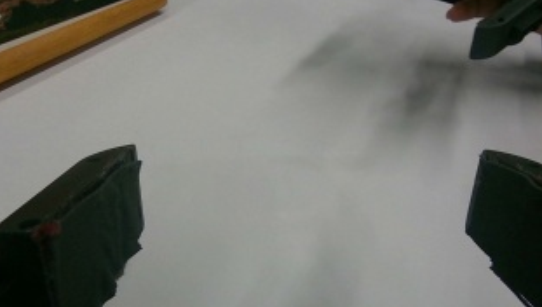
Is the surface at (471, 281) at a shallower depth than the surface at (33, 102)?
Yes.
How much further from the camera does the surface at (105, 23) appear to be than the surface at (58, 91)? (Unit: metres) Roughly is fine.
0.04 m.
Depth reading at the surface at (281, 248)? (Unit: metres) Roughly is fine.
0.17 m.
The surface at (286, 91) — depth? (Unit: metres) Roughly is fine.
0.26 m.
